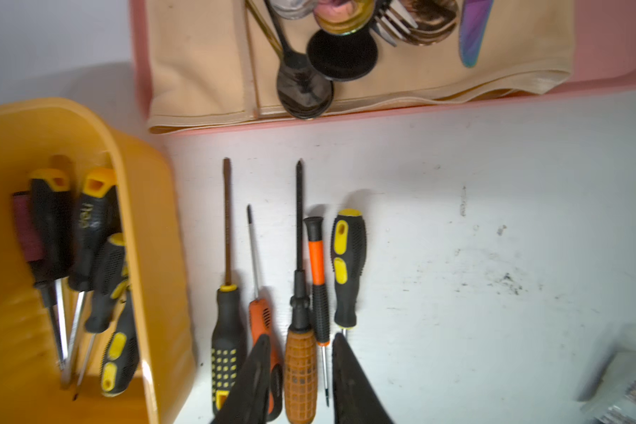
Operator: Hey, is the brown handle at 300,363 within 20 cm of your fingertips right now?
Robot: Yes
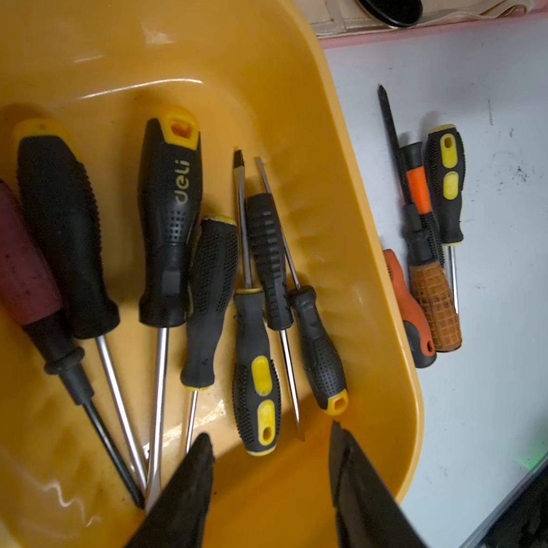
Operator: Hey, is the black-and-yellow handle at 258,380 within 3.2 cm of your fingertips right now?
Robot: No
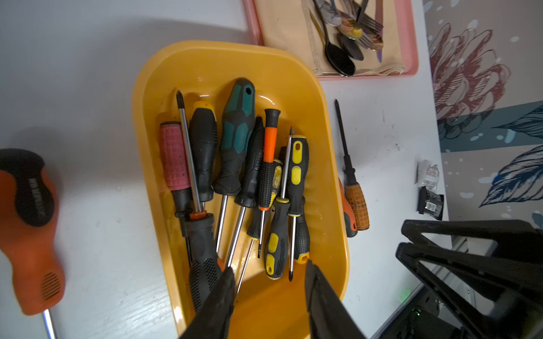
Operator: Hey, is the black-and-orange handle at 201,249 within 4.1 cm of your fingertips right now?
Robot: No
